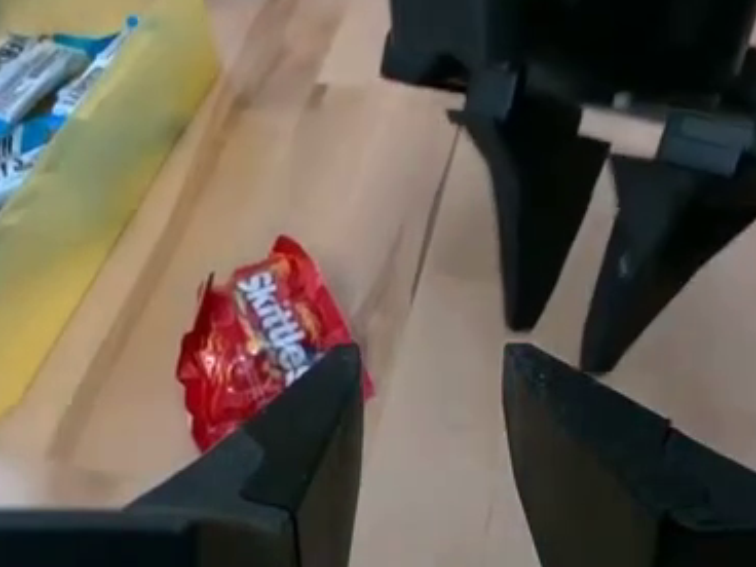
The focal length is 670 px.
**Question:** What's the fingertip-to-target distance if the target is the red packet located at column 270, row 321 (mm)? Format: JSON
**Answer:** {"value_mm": 171}

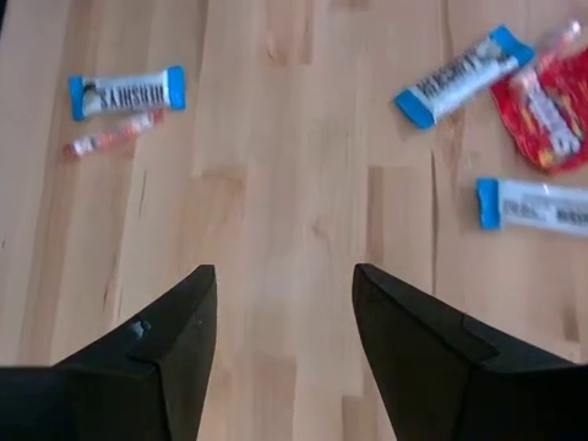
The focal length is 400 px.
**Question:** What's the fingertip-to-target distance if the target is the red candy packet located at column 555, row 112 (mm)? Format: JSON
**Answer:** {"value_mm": 261}

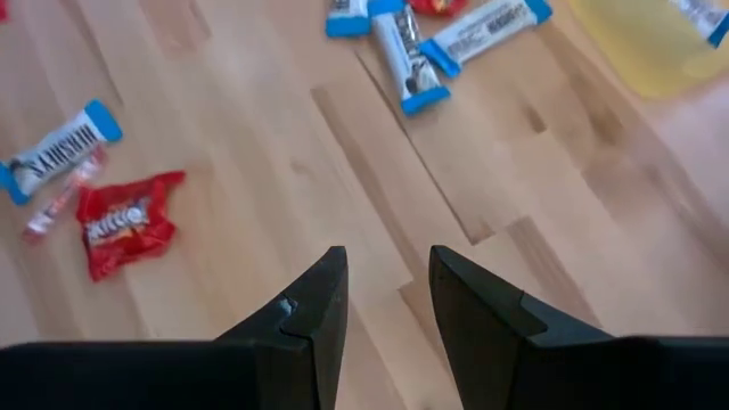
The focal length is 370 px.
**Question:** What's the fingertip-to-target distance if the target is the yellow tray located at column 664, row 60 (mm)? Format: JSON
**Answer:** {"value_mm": 262}

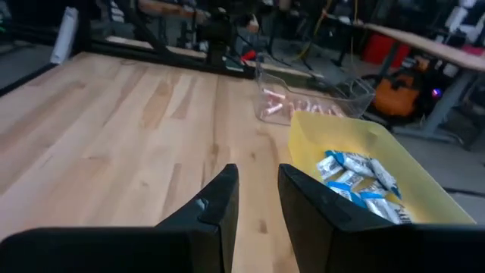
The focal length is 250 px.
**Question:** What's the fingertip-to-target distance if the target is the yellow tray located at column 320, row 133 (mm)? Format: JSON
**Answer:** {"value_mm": 378}

